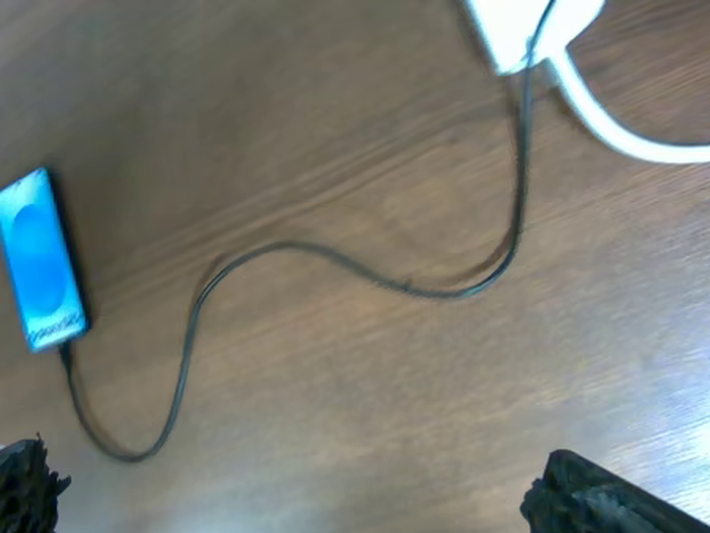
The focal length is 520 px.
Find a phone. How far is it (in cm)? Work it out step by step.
Location: (48, 299)
Edges: (17, 180), (60, 343)
Apparent size = √((60 - 17)² + (343 - 180)²) = 169 px
Physical size ≈ 15.9 cm
Depth = focal length × physical size / apparent size = 520 × 15.9 / 169 = 48.9 cm
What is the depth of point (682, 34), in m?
0.30
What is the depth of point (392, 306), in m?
0.36
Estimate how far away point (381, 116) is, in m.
0.37
